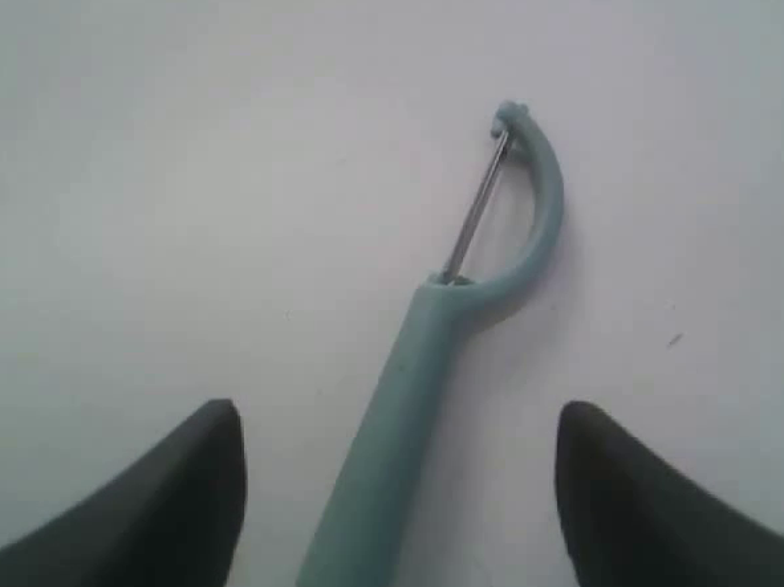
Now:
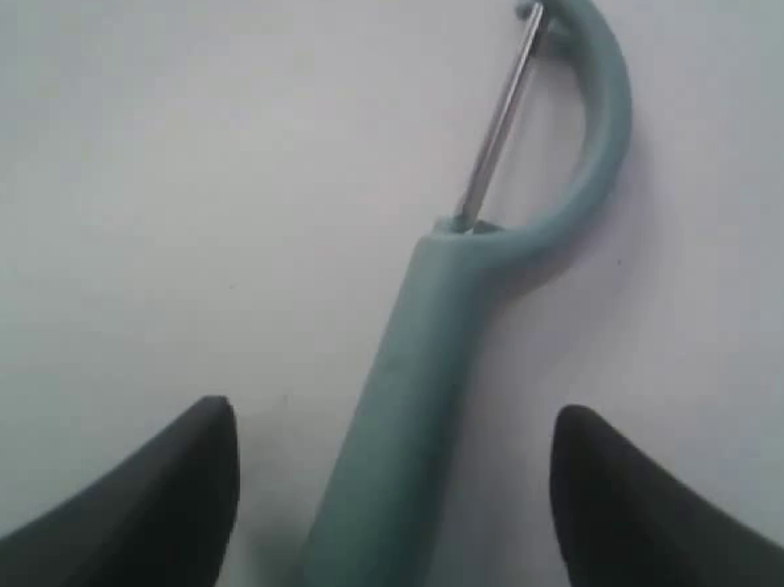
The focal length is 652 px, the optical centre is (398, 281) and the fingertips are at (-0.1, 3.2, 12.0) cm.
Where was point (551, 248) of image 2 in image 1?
[506, 297]
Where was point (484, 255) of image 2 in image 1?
[462, 300]
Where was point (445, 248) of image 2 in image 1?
[435, 295]
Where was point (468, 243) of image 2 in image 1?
[451, 291]
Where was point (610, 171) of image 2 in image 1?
[549, 246]
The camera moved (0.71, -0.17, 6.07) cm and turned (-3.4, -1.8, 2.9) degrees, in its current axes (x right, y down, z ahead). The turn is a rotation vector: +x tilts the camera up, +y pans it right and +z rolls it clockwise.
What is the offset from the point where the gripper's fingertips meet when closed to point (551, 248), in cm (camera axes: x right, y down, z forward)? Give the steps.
In image 1: (506, 297)
Lens distortion: small
Without the rotation = (506, 297) rotated by (3.4, 1.8, -2.9) degrees = (527, 252)
Parallax in x = 527 - 551 = -24 px
Pixels from centre = 527 - 398 = 129 px
Depth = (focal length * move right - pixels from centre * move ahead) / parallax = (652 * 0.71 - 129 * 6.07) / (-24) = (462.92 - 783.03) / (-24) = -320.11 / (-24) = 13.3 cm
Right of the camera = (x - centre x) * depth / focal length = (551 - 398) * 13.3 / 652 = 3.1 cm
Down from the camera = (y - centre y) * depth / focal length = (248 - 281) * 13.3 / 652 = -0.7 cm
Offset = (right, down, depth) - fingertips = (3.1, -0.7, 13.3) - (-0.1, 3.2, 12.0) = (3.2, -3.9, 1.3) cm
Between the fingers? no
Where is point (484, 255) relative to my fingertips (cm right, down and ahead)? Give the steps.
In image 1: (462, 300)
Lens distortion: small
Without the rotation = (462, 300) rotated by (3.4, 1.8, -2.9) degrees = (483, 258)
Parallax in y = 258 - 255 = 3 px, too small to triangulate
Depth ~ 13.1 cm
Right of the camera = (x - centre x) * depth / focal length = (484 - 398) * 13.1 / 652 = 1.7 cm
Down from the camera = (y - centre y) * depth / focal length = (255 - 281) * 13.1 / 652 = -0.5 cm
Offset = (right, down, depth) - fingertips = (1.7, -0.5, 13.1) - (-0.1, 3.2, 12.0) = (1.8, -3.7, 1.1) cm
Between the fingers? no
